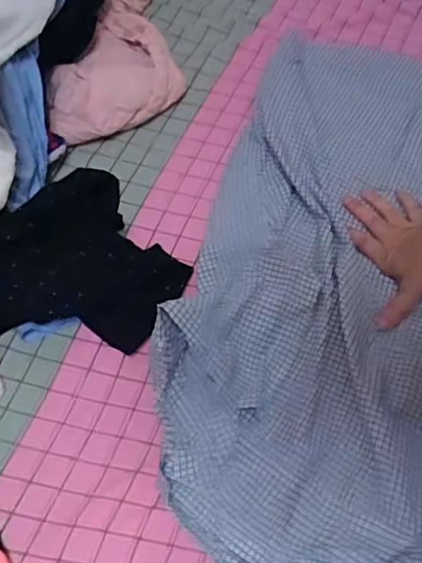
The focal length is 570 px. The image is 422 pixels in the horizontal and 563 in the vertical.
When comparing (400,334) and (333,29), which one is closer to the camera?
(400,334)

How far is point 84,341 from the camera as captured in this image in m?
0.653

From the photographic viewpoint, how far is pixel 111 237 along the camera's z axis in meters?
0.632

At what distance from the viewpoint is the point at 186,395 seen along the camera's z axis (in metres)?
0.559

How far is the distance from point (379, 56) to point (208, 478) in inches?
25.08

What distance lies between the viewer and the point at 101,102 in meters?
0.747

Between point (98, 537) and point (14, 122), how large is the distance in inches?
17.89

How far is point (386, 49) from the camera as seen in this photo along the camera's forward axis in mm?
829

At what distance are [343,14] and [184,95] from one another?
274mm

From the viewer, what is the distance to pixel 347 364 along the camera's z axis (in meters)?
0.599

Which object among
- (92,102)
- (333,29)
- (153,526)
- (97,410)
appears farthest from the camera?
(333,29)

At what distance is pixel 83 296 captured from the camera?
616 mm

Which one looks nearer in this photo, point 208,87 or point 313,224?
point 313,224

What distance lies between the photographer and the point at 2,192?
0.654m

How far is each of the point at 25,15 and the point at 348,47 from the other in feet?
1.456

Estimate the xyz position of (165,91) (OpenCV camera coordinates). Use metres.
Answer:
(-0.061, -0.256, 0.772)

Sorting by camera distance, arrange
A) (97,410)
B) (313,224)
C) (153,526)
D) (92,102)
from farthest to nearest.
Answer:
(92,102) > (313,224) > (97,410) > (153,526)

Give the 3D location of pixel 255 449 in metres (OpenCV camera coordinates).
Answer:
(0.043, 0.162, 0.556)

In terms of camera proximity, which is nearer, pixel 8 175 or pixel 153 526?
pixel 153 526

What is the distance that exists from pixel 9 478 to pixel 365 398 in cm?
36.4

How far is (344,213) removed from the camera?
698mm

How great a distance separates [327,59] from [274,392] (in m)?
0.496

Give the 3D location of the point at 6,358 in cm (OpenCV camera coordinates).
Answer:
(-22.2, 8.3, 64.9)
